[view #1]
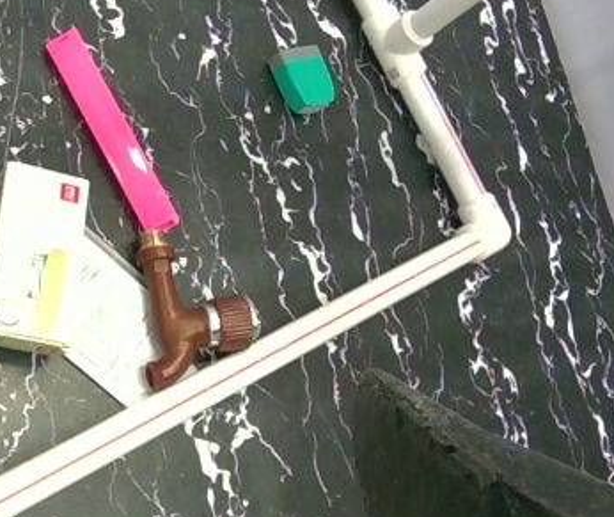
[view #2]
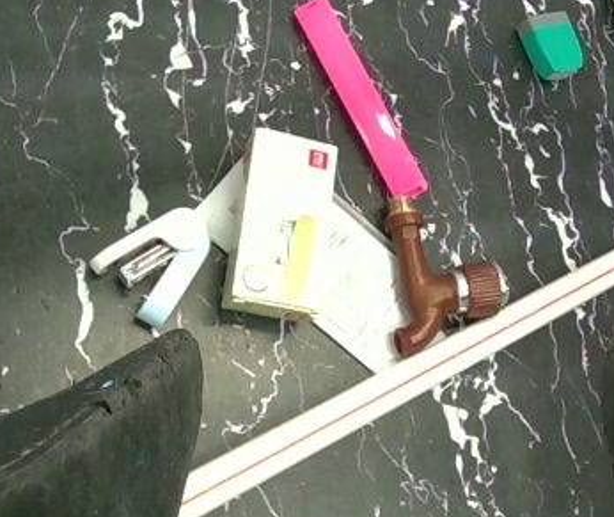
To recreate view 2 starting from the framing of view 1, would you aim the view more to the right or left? left
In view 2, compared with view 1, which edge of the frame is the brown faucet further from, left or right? left
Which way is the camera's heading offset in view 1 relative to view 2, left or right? right
